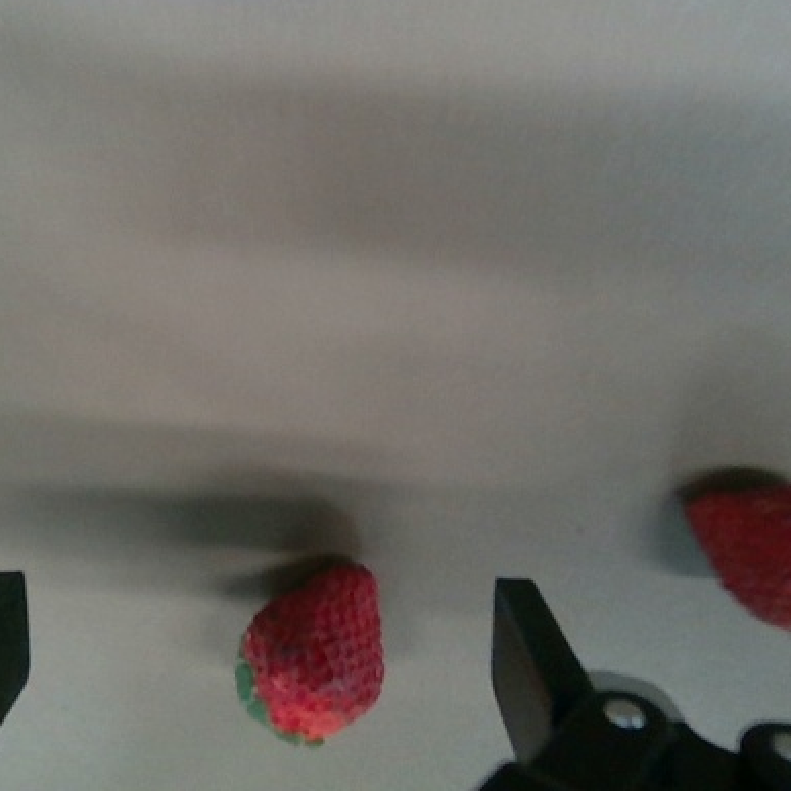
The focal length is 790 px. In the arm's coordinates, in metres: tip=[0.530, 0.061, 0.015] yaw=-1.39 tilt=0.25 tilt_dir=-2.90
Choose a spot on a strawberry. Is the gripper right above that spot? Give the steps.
Strawberry: at (311, 646)
Where the gripper would land: (270, 535)
Error right in the image ≈ 0.009 m
Error up in the image ≈ -0.012 m
Image right, in the arm's axes = (cos(yaw), sin(yaw)) = (cos(-1.39), sin(-1.39)) = (0.180, -0.984)
Image up, in the arm's axes = (-sin(yaw), cos(yaw)) = (0.984, 0.180)
Move = error right × image right + error up × image up = 0.009 × (0.180, -0.984) + (-0.012) × (0.984, 0.180) = (-0.010, -0.011) m
New position = tip + move = (0.530, 0.061) + (-0.010, -0.011) = (0.520, 0.050) m
Length of the move = √((-0.010)² + (-0.011)²) = 0.015 m
Lined up (within 0.02 m)? 0.015 < 0.02, so yes
